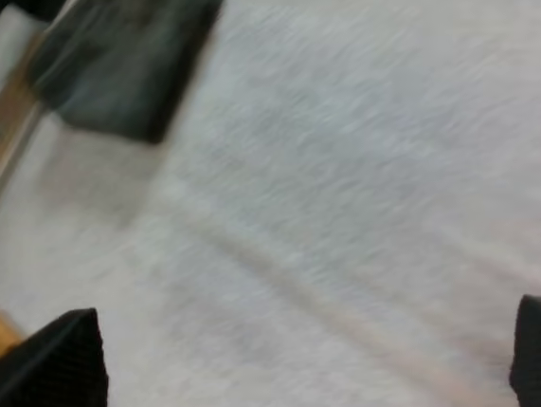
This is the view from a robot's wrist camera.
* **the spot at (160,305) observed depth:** 455 mm
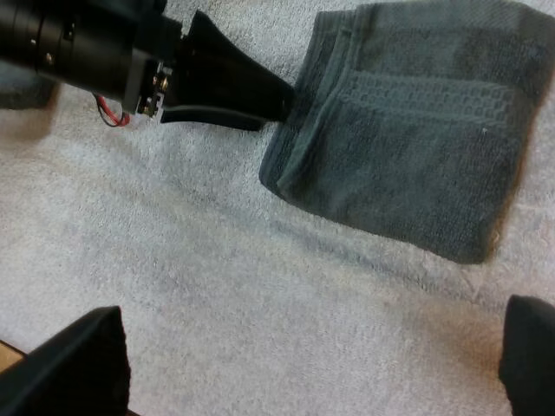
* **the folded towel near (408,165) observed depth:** 333 mm
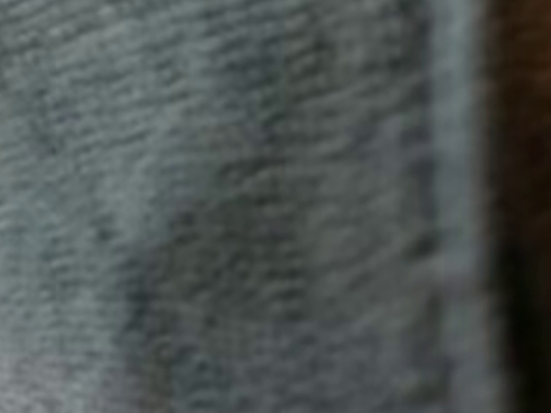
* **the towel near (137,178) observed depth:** 122 mm
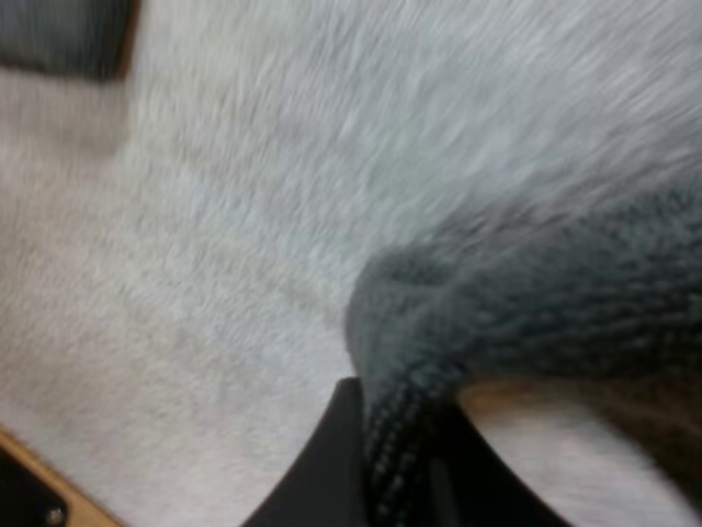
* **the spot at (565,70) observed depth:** 209 mm
